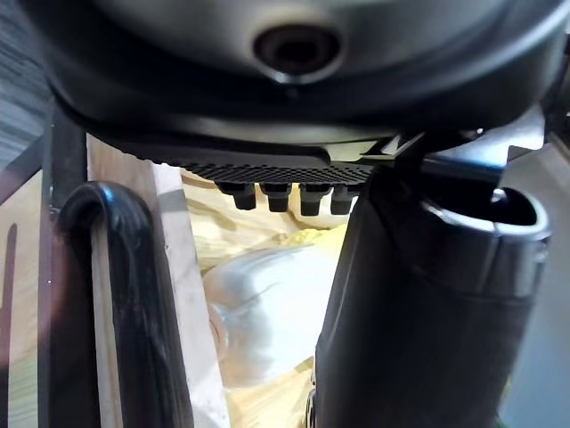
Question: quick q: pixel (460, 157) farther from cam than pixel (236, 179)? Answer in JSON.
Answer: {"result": false}

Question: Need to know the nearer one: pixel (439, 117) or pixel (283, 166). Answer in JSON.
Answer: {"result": "pixel (439, 117)"}

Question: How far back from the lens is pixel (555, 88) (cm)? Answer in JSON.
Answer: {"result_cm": 4.8}

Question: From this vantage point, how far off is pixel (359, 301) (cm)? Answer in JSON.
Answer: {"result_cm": 6.3}

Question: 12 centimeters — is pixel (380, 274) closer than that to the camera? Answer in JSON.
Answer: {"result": true}

